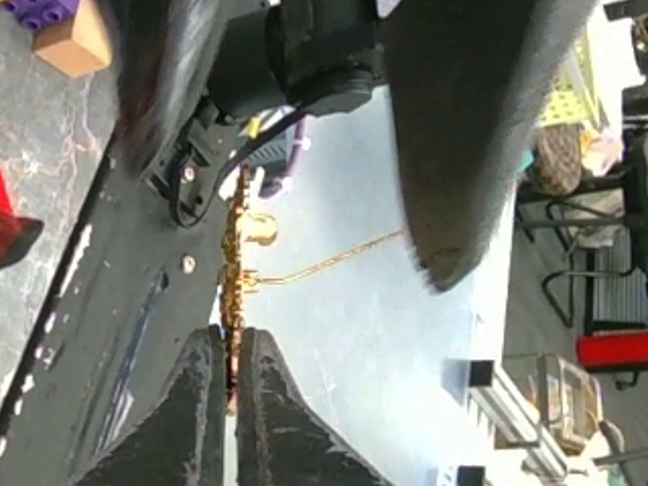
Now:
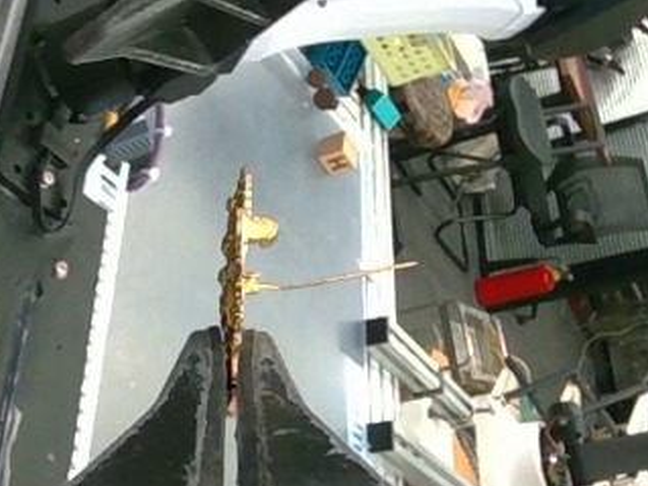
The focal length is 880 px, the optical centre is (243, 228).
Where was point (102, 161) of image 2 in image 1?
[241, 165]
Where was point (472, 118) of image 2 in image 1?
[599, 171]
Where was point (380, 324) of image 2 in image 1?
[486, 367]
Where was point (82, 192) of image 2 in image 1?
[218, 192]
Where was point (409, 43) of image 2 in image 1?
[555, 87]
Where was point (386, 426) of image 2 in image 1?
[478, 471]
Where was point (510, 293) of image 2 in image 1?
[613, 356]
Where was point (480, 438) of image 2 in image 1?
out of view
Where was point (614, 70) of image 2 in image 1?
out of view
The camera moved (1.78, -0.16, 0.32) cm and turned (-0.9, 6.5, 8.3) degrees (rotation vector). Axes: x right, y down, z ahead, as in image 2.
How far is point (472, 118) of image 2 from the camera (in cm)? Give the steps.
In image 1: (599, 171)
Lens distortion: small
With the camera's turn undone = (599, 171) rotated by (0.9, -6.5, -8.3) degrees = (476, 118)
Parallax in x = 476 - 472 = 4 px, too small to triangulate
Estimated depth ≈ 343.6 cm
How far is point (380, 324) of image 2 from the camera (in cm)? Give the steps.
In image 1: (486, 367)
Lens distortion: small
With the camera's turn undone = (486, 367) rotated by (0.9, -6.5, -8.3) degrees = (397, 321)
Parallax in x = 397 - 380 = 17 px
Pixels from centre = 397 - 243 = 154 px
Depth = (focal length * move right - pixels from centre * move ahead) / parallax = (880 * 1.78 - 154 * 0.32) / 17 = (1566.4 - 49.28) / 17 = 1517.12 / 17 = 89.2 cm
